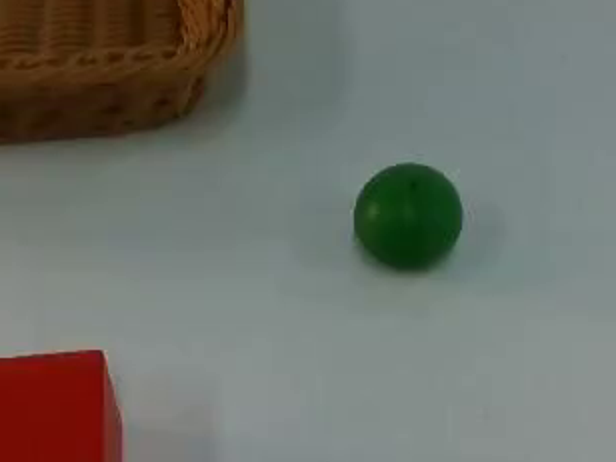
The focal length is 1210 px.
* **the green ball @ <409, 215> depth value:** 19.0 in.
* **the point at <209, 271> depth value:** 20.1 in.
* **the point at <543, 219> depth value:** 20.6 in.
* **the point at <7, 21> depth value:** 23.6 in.
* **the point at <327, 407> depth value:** 18.2 in.
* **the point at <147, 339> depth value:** 19.2 in.
